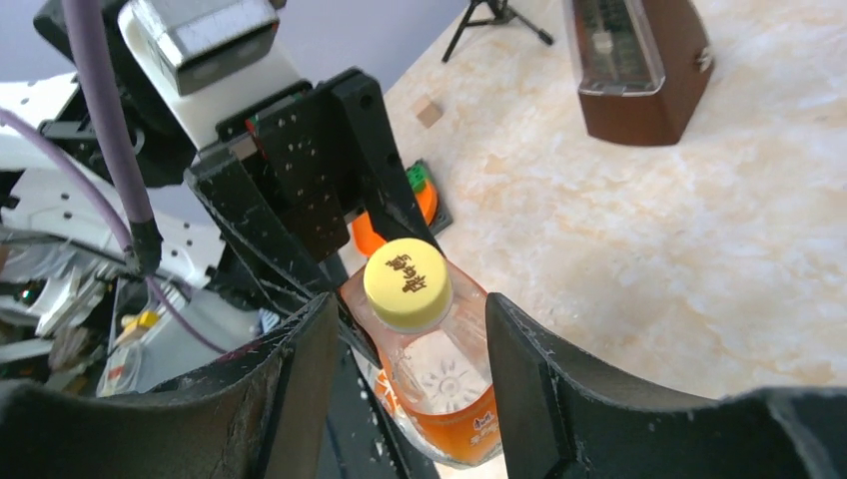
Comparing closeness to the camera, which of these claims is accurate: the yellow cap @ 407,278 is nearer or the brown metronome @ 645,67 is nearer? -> The yellow cap is nearer.
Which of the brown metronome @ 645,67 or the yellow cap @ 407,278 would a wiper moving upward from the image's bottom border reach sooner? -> The yellow cap.
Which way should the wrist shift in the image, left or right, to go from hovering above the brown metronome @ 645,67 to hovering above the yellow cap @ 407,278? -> Left.
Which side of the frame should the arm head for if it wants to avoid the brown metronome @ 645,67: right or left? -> Left.
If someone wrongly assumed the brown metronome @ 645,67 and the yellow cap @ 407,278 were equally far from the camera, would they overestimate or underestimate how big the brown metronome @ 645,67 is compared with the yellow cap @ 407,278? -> Underestimate.
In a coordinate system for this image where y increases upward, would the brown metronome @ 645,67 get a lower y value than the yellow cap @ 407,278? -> No.
